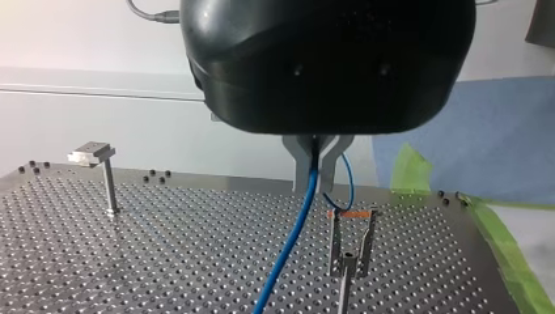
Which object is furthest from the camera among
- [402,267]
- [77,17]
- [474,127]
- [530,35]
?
[77,17]

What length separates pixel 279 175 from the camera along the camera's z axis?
1233mm

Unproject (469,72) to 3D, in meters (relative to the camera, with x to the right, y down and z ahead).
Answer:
(0.578, -0.299, 1.234)

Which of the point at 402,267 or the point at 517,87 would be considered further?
the point at 517,87

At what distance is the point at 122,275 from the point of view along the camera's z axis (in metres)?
0.479

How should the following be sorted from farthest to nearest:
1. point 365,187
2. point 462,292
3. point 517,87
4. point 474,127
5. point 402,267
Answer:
point 517,87
point 474,127
point 365,187
point 402,267
point 462,292

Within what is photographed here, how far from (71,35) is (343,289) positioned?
4.658ft

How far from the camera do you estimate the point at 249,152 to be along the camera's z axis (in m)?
1.215

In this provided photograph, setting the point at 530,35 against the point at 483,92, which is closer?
the point at 483,92

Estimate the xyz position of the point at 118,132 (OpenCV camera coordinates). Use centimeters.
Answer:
(-50.6, -11.3, 123.5)

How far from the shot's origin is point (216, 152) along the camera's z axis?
1226 mm

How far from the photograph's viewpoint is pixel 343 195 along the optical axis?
0.689m

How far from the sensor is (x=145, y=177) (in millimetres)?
733

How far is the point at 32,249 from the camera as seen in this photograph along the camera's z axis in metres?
0.521

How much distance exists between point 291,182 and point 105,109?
761 millimetres

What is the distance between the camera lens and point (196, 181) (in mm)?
729

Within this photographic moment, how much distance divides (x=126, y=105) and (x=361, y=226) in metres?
0.886

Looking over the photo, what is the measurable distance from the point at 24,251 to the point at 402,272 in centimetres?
48.5

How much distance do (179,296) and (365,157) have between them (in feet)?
2.764

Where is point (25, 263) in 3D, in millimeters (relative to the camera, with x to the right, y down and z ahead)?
(-319, 117, 495)

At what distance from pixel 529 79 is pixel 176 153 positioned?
1.024 meters

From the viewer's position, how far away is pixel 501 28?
1180 millimetres
